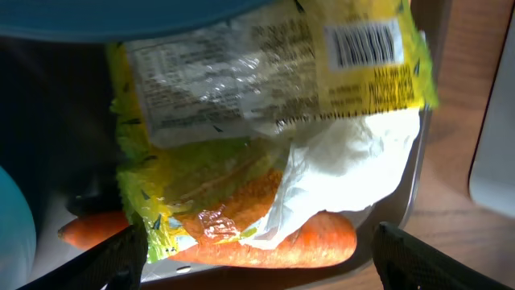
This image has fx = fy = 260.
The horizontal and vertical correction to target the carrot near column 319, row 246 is 2.9 centimetres right and 2.4 centimetres down.
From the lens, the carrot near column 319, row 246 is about 12.3 centimetres away.
